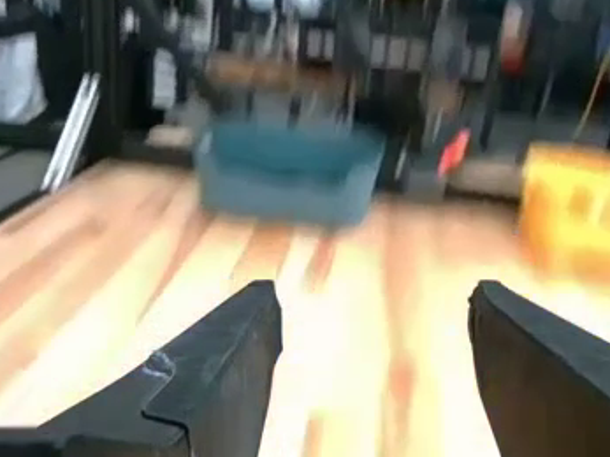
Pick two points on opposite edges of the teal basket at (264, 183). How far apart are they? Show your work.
True size ≈ 18.6 cm
Edge pixels: (196, 166), (375, 182)
Size in the image = √((375 - 196)² + (182 - 166)²) = 180 px
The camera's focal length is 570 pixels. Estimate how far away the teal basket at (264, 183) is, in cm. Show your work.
Distance from the camera = focal length × true size / size in the image = 570 × 18.6 / 180 = 58.9 cm
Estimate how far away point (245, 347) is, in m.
0.079
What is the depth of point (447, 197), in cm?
74.0
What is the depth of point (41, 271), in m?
0.469
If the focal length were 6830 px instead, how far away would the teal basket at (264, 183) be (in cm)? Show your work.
Distance from the camera = focal length × true size / size in the image = 6830 × 18.6 / 180 = 705.8 cm
